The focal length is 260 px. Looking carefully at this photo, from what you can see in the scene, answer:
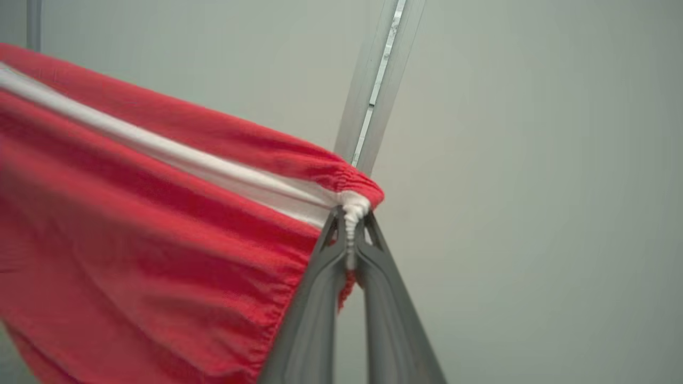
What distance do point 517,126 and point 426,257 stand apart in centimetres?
26.6

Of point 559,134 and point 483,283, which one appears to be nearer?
point 559,134

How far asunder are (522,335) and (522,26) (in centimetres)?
52.0

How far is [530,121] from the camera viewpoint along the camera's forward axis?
41.0cm

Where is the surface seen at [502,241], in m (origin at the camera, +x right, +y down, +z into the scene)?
(0.277, 0.089, 0.444)

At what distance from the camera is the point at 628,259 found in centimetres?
40.1

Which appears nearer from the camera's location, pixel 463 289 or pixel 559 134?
pixel 559 134

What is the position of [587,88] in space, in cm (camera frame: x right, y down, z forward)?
(37.7, -15.5, 38.4)

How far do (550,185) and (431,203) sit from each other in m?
0.188

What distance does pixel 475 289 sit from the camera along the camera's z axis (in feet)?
1.531

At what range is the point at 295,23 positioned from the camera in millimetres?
473

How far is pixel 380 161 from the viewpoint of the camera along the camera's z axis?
47.0 cm

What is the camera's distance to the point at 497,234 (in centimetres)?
44.5

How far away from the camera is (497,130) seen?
423 mm

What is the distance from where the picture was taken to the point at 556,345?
445 mm

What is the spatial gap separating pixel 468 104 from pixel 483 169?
4.34 inches

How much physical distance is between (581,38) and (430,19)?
0.228 meters

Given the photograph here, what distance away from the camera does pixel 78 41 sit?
1.842ft

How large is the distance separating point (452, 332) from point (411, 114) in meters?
0.408

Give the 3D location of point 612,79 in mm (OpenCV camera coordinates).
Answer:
(411, -166, 375)

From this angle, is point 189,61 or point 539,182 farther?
point 189,61
